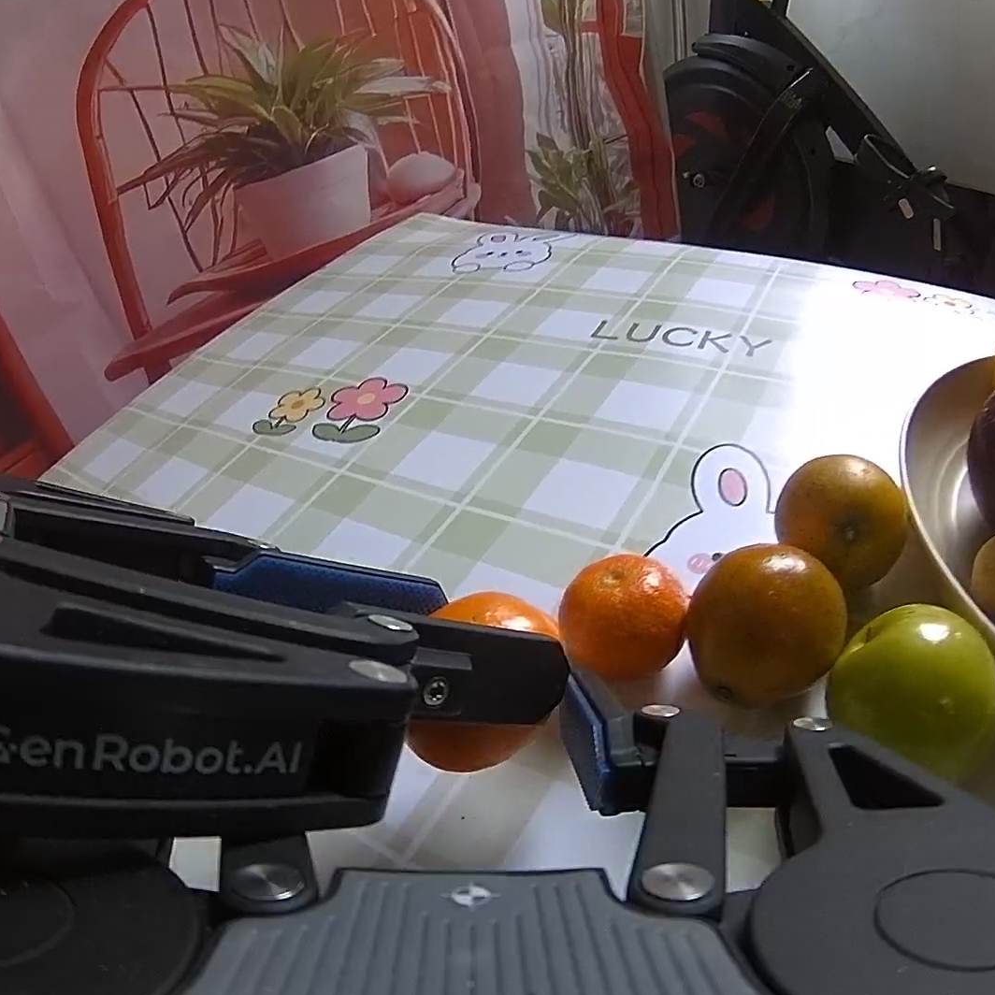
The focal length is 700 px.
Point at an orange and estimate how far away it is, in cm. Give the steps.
Pixel: (624, 608)
Edge pixels: (559, 608), (683, 624)
Apparent span = √((683 − 559)² + (624 − 608)²) = 125 px
True span ≈ 3.4 cm
Distance = focal length × true span / apparent span = 700 × 3.4 / 125 = 19.0 cm
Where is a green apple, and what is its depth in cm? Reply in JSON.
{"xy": [915, 679], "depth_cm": 13.1}
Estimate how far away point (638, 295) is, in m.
0.37
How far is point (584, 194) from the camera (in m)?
0.92
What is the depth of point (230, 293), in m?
0.62
